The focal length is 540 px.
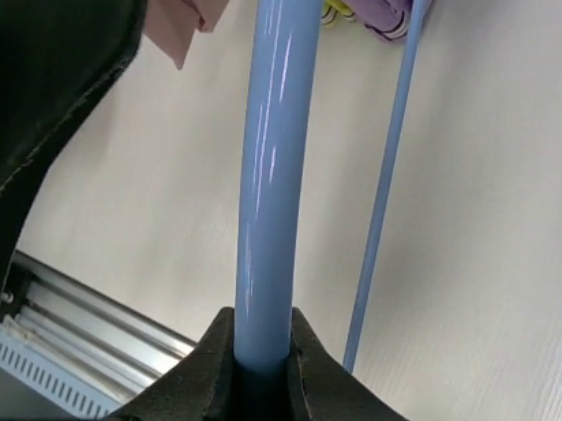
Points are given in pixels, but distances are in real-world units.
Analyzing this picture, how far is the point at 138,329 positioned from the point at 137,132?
0.702 feet

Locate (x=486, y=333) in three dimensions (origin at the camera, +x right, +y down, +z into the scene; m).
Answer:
(0.165, 0.099, 0.424)

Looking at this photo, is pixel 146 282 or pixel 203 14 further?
pixel 146 282

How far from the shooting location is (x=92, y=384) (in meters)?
0.562

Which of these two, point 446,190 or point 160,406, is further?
point 446,190

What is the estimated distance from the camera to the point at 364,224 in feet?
1.570

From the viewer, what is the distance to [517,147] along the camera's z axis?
0.440m

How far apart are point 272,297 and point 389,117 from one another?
0.413 meters

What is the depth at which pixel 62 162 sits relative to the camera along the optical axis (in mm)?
631

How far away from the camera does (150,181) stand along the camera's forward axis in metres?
0.576

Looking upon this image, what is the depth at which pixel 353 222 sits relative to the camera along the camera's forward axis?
48.3 cm

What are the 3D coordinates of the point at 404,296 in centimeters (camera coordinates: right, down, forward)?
(10.6, 7.4, 45.4)

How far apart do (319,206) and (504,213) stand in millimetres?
158

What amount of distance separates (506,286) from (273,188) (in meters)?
0.383

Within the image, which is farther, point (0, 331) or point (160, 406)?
point (0, 331)

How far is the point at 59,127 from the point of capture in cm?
10.8

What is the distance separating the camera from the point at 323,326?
0.477m

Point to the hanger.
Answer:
(272, 119)
